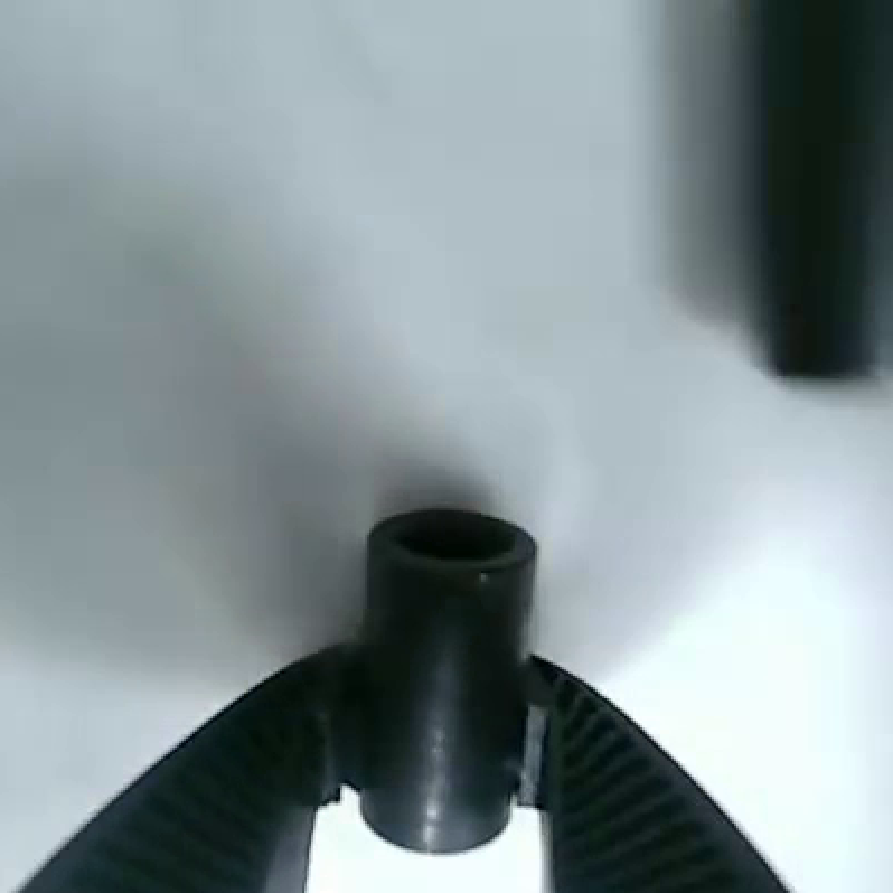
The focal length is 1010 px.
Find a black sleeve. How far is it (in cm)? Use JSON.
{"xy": [446, 607], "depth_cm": 12.0}
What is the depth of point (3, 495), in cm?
14.5
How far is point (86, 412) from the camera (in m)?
0.14
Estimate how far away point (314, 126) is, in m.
0.13
